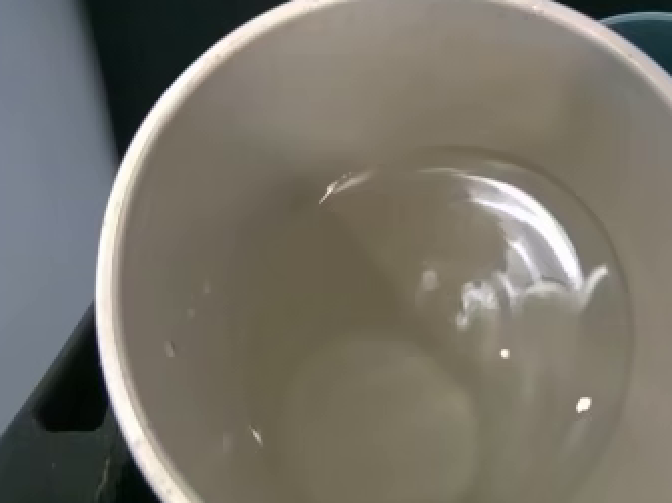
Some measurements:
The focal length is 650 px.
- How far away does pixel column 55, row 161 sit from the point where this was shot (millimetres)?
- ~336 millimetres
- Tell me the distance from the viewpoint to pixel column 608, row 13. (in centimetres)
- ~28.0 centimetres
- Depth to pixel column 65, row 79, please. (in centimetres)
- ~36.8 centimetres
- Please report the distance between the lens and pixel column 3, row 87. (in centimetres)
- ~32.5 centimetres
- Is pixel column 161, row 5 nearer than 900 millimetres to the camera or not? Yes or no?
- yes
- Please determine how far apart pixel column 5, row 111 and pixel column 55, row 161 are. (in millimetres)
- ~33 millimetres
